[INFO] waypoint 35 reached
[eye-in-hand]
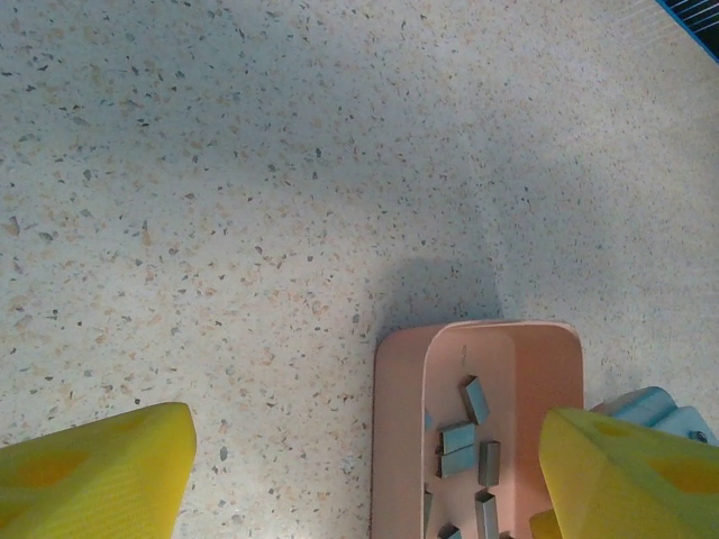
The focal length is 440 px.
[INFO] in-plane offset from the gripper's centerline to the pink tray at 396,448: Right 1.4 cm, down 8.7 cm.
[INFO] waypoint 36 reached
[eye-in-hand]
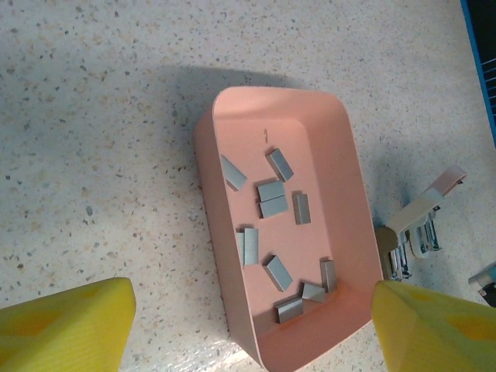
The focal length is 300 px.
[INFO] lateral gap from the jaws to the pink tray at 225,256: Left 1.7 cm.
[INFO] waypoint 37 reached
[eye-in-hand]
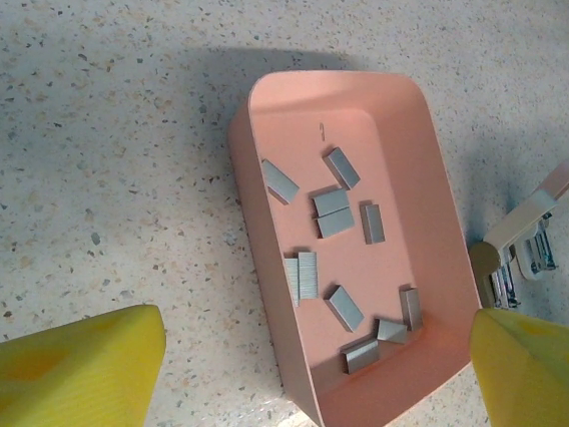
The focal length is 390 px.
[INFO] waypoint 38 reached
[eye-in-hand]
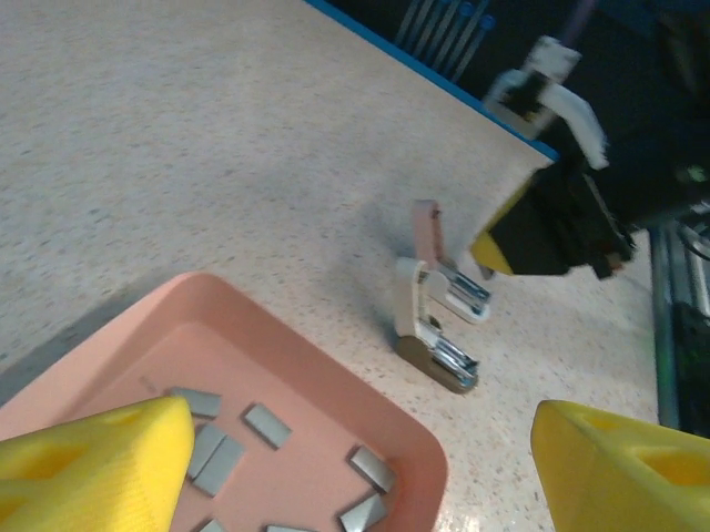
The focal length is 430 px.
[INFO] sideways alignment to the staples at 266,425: Left 5.2 cm.
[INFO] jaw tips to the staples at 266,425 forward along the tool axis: 10.4 cm.
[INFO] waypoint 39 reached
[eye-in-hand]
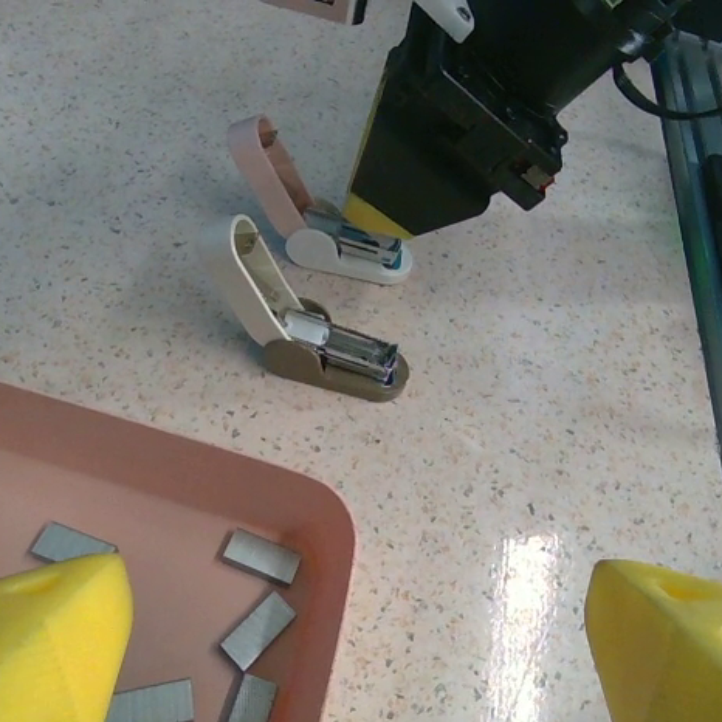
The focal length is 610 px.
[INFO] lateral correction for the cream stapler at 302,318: Left 2.4 cm.
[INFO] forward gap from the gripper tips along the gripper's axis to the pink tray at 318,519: 9.7 cm.
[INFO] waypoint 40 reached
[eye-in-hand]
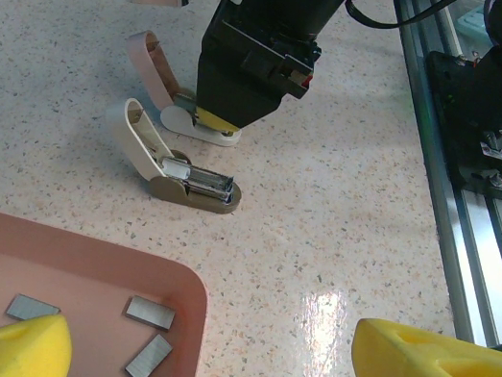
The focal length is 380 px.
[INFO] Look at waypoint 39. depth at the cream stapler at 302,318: 26.4 cm.
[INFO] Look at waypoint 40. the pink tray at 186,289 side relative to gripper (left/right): Left.
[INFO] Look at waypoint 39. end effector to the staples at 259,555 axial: 9.7 cm.
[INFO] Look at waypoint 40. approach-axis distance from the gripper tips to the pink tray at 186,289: 9.5 cm.
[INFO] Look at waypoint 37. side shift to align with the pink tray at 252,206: Left 3.2 cm.
